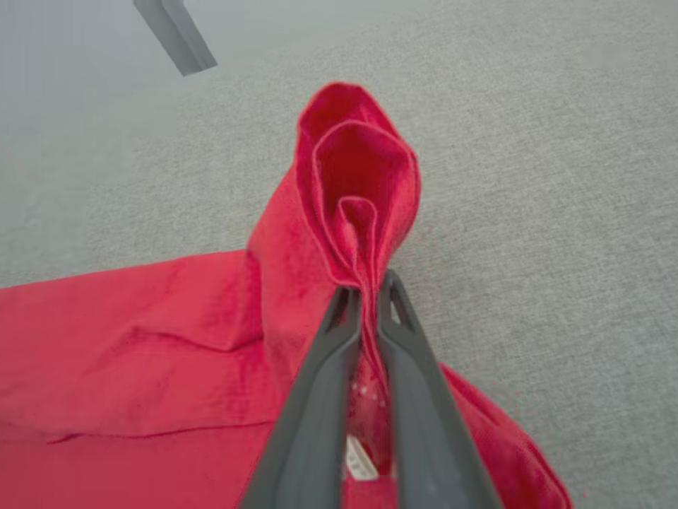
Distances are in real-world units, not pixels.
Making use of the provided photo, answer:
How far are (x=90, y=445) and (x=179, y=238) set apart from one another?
114 mm

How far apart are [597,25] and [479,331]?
26.1cm

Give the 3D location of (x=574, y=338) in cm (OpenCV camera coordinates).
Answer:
(9.8, 3.5, 13.9)

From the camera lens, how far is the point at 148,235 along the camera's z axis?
229 mm

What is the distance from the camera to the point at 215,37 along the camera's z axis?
0.608 meters

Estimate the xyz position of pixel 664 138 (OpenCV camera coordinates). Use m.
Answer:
(0.178, -0.063, 0.176)

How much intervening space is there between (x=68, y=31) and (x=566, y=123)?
2.508 feet

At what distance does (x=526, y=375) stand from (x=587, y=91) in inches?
7.23

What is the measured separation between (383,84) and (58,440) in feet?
0.924

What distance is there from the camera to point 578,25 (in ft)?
0.811

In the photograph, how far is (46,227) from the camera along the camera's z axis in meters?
0.265

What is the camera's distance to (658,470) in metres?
0.112

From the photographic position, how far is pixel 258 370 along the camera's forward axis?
0.497ft

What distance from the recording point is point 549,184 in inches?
6.98

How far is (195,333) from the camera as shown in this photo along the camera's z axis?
161mm

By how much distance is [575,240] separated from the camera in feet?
0.522

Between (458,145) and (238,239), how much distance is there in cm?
14.2

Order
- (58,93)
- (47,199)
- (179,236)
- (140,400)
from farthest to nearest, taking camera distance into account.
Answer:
1. (58,93)
2. (47,199)
3. (179,236)
4. (140,400)

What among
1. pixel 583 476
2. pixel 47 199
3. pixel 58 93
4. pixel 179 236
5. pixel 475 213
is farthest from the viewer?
pixel 58 93

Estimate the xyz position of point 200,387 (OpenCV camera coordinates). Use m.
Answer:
(-0.059, 0.057, 0.152)

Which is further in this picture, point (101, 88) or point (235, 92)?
point (101, 88)

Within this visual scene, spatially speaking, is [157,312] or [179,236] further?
[179,236]

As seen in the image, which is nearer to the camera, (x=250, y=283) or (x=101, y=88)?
(x=250, y=283)
